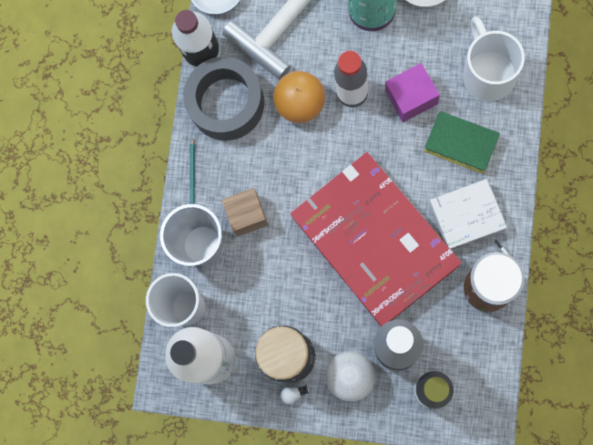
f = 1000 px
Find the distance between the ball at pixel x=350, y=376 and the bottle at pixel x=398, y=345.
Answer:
0.18 meters.
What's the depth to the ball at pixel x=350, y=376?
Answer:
1.32 meters.
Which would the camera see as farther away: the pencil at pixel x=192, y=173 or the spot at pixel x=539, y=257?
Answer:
The spot at pixel x=539, y=257.
